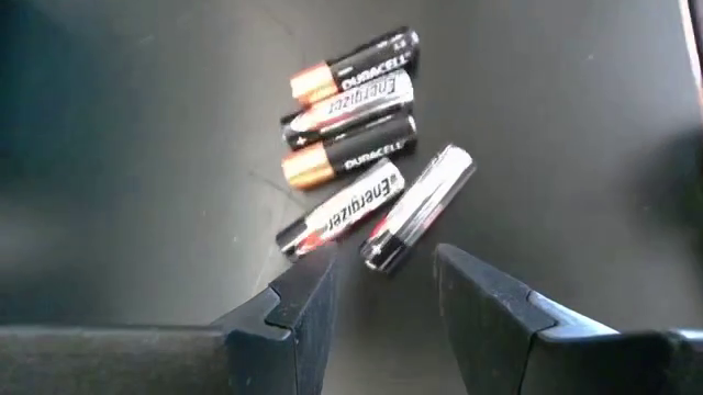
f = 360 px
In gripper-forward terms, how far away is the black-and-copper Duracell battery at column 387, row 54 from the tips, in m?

About 0.05 m.

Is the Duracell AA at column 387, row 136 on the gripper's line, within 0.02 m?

No.

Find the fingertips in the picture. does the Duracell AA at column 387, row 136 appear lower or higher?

Higher.

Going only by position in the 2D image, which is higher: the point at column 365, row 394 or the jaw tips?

The jaw tips.

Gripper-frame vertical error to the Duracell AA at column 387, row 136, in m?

Up 0.03 m.

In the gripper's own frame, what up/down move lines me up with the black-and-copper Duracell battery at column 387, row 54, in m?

Up 0.06 m.

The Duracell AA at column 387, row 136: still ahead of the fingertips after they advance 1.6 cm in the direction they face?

Yes.

